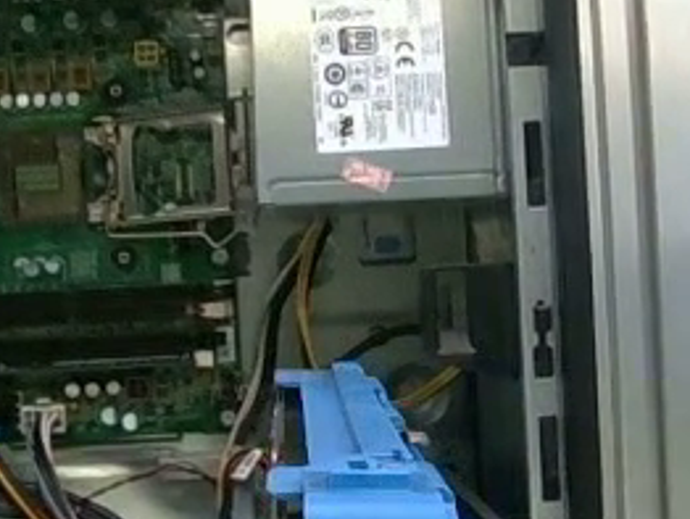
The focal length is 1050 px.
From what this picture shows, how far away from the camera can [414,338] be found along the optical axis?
0.49 m

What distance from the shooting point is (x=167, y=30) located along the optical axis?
46.6cm

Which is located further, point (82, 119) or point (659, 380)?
point (659, 380)

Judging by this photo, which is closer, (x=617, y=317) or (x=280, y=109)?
(x=280, y=109)

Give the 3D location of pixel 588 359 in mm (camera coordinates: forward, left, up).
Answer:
(327, -75, -31)

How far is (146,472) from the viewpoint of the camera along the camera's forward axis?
469 millimetres

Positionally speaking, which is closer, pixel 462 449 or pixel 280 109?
pixel 280 109

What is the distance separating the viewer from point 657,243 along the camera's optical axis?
50.9cm

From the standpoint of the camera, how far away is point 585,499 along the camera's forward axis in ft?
1.08

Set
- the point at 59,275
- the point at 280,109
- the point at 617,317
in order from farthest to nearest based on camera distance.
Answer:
the point at 617,317
the point at 59,275
the point at 280,109

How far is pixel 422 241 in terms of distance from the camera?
48.9cm

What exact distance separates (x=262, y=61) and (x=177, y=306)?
162 mm

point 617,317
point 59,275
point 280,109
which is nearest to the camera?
point 280,109

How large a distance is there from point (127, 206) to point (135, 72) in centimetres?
6.1

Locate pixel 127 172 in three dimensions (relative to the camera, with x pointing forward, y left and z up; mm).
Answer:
(458, 96, 38)

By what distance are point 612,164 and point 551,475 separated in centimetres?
21.8

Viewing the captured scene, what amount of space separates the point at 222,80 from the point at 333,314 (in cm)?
11.8

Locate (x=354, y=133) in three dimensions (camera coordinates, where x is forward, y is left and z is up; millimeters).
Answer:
(333, -3, 40)

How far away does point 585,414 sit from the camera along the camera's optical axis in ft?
1.07

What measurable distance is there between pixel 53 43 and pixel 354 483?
368mm

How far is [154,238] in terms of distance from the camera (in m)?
0.46

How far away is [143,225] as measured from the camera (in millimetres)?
464

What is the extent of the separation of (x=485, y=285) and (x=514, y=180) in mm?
36
